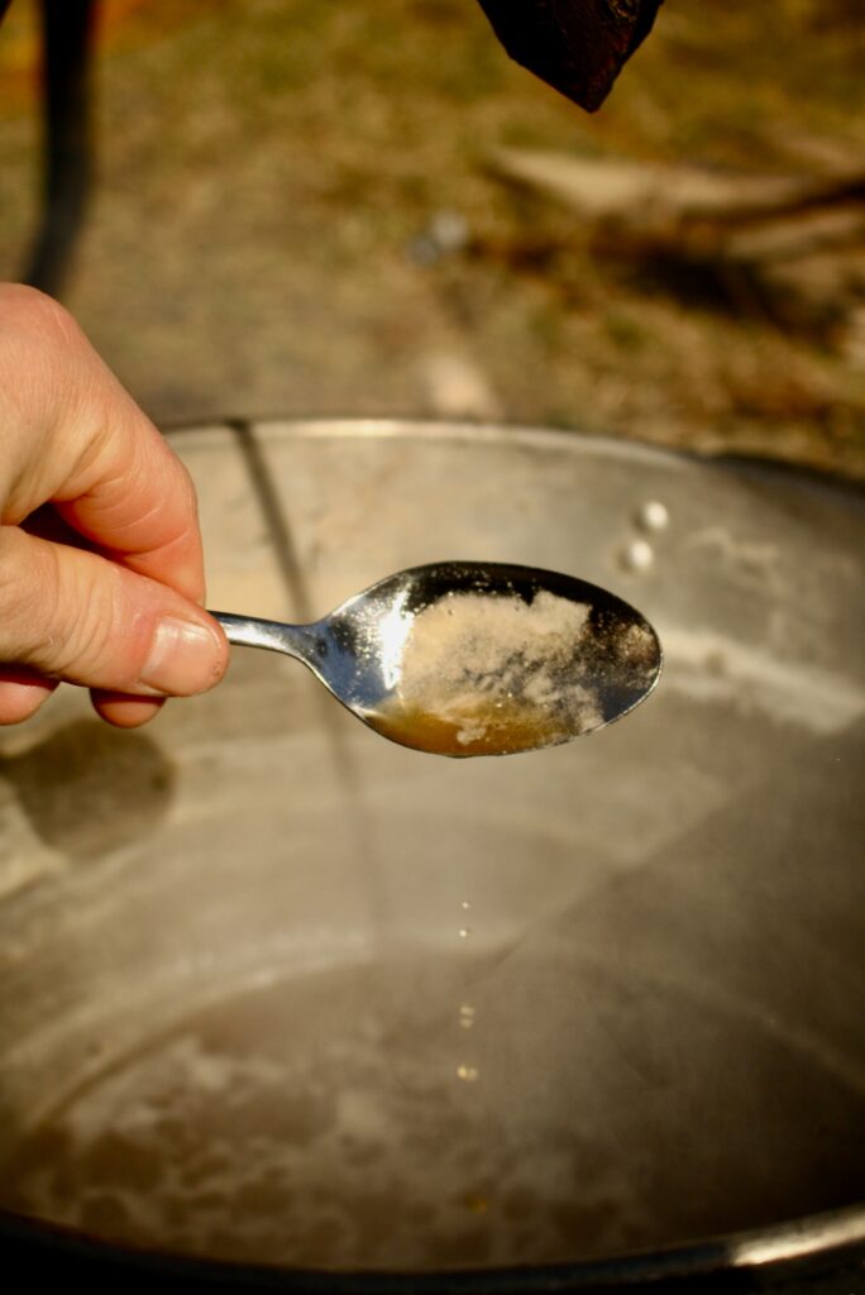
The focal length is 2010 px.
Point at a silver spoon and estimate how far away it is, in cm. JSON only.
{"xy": [473, 655], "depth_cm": 35.4}
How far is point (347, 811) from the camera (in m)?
0.46
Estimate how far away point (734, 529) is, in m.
0.43
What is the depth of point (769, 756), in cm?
43.7
